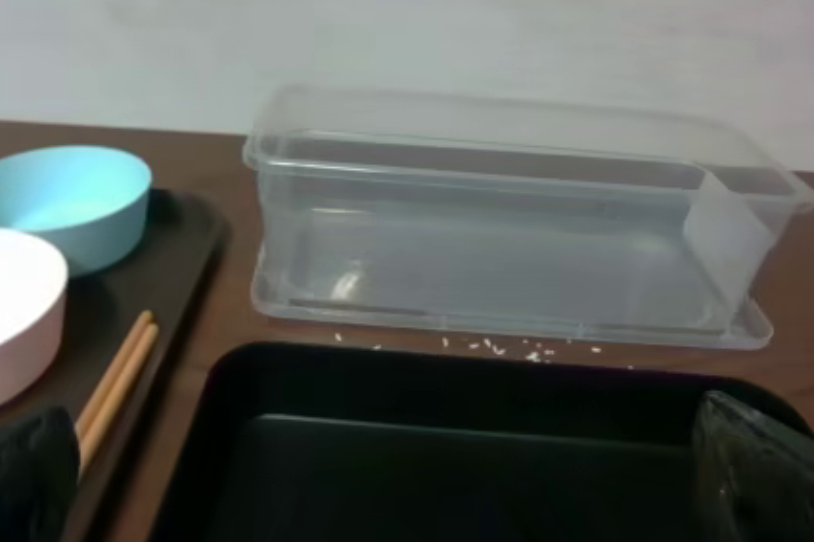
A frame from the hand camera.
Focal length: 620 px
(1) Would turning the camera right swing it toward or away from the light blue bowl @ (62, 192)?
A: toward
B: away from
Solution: B
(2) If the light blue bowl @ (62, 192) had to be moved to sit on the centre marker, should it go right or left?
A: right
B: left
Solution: A
